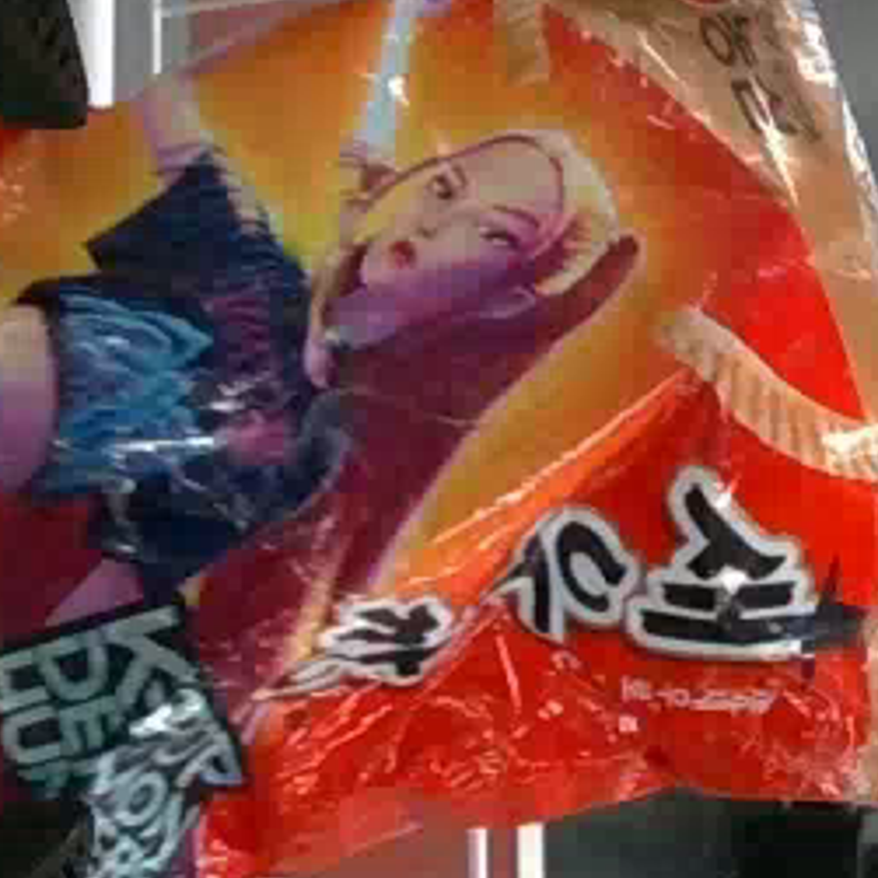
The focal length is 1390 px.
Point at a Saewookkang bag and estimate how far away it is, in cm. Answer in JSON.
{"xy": [365, 439], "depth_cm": 20.4}
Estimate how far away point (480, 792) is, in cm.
22.2
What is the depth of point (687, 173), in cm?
21.6
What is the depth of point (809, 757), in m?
0.219
